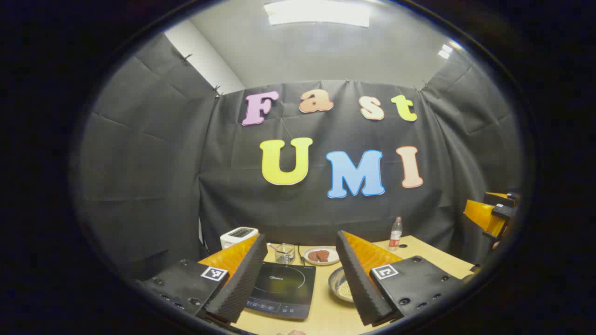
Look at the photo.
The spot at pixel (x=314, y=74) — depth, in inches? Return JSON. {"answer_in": 98.6}
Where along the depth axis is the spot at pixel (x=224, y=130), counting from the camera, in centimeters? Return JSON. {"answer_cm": 112.1}
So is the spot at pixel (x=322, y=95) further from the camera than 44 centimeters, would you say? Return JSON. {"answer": true}
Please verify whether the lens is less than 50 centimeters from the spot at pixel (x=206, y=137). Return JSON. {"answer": false}
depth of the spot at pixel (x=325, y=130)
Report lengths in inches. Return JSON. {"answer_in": 37.8}
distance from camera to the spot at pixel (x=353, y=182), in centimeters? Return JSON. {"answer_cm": 83.7}
